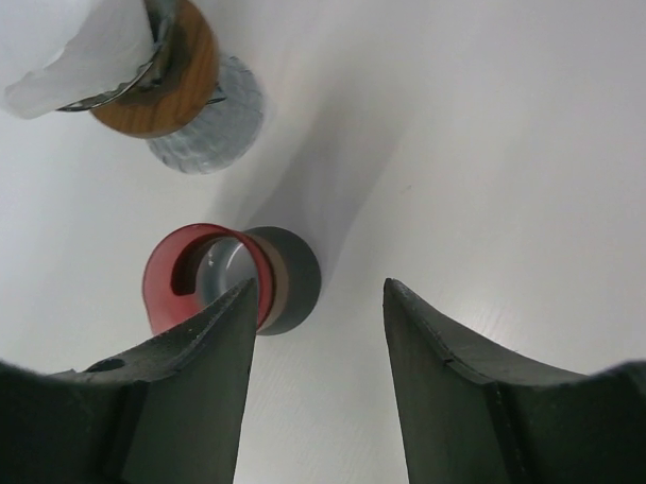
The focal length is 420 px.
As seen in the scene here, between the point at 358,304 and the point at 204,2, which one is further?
the point at 204,2

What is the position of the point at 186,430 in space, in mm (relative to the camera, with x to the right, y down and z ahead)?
(-24, 33, 72)

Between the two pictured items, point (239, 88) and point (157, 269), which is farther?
point (239, 88)

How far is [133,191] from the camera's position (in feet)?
1.256

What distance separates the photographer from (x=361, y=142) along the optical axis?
0.347 metres

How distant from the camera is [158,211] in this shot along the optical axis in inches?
14.84

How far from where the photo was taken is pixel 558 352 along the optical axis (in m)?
0.310

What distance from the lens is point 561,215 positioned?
315mm

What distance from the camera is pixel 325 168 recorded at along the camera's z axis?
1.152 ft

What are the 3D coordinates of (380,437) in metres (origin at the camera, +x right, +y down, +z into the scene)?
(0.046, 0.156, 0.330)

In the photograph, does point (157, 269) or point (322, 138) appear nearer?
point (157, 269)

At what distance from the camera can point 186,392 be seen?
73 millimetres

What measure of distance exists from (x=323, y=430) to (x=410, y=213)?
191 mm

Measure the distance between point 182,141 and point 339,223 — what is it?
138 millimetres

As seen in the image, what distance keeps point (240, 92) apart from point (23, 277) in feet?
0.932

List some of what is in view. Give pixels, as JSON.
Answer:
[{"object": "wooden collar", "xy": [153, 84]}]

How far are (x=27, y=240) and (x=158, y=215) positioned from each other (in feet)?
0.473

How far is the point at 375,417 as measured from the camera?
332 millimetres
